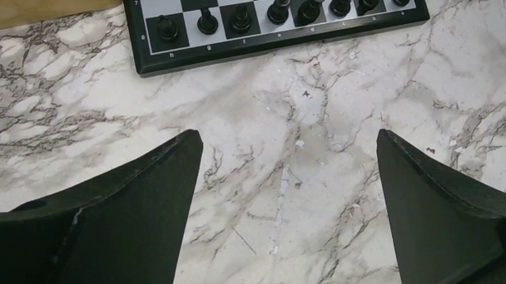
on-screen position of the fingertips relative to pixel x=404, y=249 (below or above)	above
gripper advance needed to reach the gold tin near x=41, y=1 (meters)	0.152
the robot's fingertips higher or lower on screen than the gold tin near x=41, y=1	lower
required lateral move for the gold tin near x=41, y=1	left
